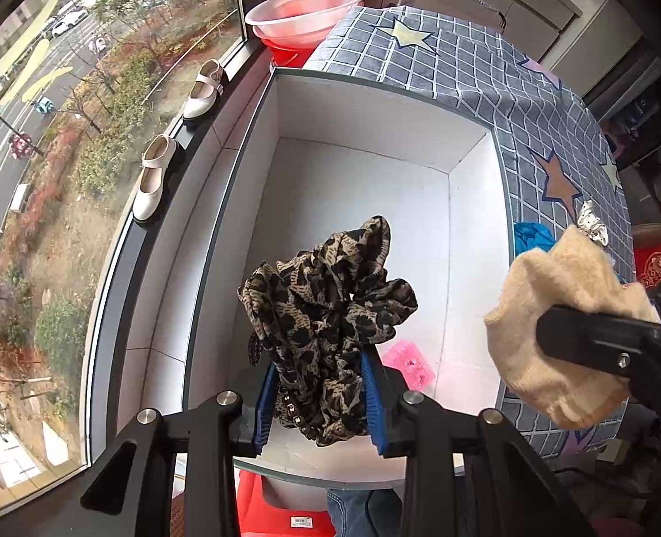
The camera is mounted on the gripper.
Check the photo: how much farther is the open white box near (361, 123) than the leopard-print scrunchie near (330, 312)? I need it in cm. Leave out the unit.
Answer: 13.5
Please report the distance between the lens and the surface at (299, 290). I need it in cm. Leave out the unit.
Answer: 9.4
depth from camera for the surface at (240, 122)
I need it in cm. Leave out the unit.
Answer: 87.9
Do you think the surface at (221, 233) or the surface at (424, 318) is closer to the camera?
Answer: surface at (221, 233)
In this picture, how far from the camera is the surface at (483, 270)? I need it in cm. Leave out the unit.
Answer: 20.0
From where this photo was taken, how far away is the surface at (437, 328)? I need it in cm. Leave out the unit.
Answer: 24.5
